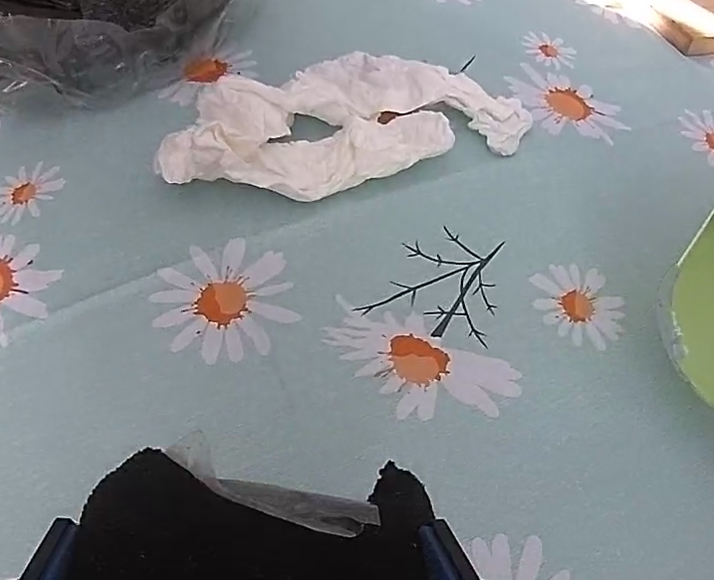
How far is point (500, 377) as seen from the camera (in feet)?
0.725

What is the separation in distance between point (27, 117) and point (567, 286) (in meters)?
0.277

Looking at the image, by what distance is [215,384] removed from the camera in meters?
0.209

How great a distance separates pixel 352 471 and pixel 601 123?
0.235 metres

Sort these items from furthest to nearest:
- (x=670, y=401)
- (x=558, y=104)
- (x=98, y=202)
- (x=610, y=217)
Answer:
(x=558, y=104) → (x=610, y=217) → (x=98, y=202) → (x=670, y=401)

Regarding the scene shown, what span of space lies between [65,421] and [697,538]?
23.9cm

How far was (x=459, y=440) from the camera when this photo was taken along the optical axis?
0.206 metres

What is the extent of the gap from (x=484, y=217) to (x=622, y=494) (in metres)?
0.127

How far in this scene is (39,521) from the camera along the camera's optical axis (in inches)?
6.88

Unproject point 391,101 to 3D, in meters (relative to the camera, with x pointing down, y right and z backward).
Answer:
(-0.087, 0.018, -0.276)

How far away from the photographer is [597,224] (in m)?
0.268

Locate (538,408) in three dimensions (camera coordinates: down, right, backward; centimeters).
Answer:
(4.1, 6.7, -21.6)

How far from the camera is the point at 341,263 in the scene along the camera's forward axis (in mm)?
242

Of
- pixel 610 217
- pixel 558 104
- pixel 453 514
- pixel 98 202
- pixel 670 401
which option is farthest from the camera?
pixel 558 104

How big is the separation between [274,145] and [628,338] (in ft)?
0.544

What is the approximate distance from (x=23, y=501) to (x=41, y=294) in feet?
0.282

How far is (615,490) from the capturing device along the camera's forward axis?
0.658ft

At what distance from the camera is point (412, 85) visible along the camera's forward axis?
0.280 metres

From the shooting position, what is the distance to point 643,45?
1.215 feet

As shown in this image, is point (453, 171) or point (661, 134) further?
point (661, 134)

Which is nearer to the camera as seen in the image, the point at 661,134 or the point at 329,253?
the point at 329,253

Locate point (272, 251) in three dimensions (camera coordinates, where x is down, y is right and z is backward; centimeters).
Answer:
(-1.6, -3.3, -24.3)

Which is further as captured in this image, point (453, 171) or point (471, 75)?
point (471, 75)
